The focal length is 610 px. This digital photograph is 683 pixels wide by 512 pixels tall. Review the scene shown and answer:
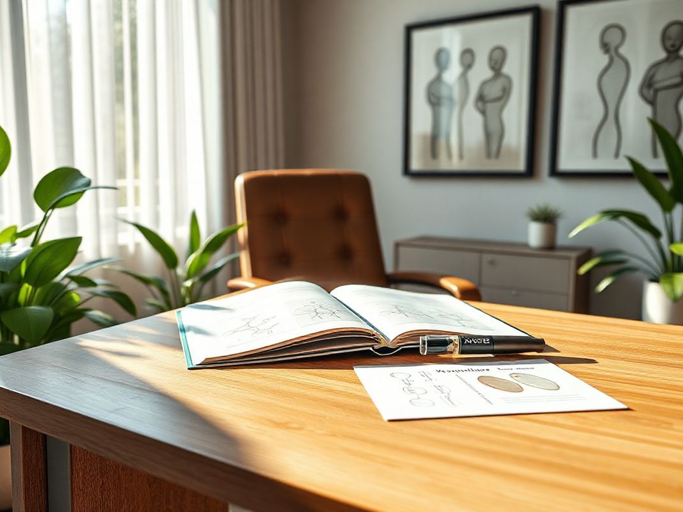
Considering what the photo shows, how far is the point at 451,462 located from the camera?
0.58 meters

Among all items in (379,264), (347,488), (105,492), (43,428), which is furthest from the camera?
(379,264)

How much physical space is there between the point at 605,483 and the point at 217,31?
2.87 m

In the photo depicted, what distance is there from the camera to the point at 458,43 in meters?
3.10

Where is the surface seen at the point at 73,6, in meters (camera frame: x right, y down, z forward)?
(-1.02, -0.95, 2.35)

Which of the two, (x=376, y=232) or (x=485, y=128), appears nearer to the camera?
(x=376, y=232)

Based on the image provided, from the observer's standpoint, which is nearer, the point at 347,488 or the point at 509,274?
the point at 347,488

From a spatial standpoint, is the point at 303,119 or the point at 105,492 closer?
the point at 105,492

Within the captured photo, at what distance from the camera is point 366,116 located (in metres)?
3.48

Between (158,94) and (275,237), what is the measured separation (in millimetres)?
1128

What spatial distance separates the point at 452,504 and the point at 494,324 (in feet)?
1.91

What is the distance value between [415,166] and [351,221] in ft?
4.03

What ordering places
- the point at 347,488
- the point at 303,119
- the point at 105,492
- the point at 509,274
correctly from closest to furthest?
the point at 347,488 → the point at 105,492 → the point at 509,274 → the point at 303,119

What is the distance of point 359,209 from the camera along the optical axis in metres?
2.21

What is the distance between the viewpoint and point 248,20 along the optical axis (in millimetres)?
3173

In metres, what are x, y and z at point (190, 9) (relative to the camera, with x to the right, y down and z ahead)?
(-0.70, -1.14, 2.85)

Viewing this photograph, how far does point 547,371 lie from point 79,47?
2226 mm

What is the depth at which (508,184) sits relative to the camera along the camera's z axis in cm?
309

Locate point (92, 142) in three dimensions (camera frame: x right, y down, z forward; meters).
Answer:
(-0.98, -0.45, 2.43)

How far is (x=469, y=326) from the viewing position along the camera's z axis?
1011 mm

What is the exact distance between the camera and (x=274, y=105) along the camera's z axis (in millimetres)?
3397

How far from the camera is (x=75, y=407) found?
71cm

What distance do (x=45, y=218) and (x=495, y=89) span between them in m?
2.22
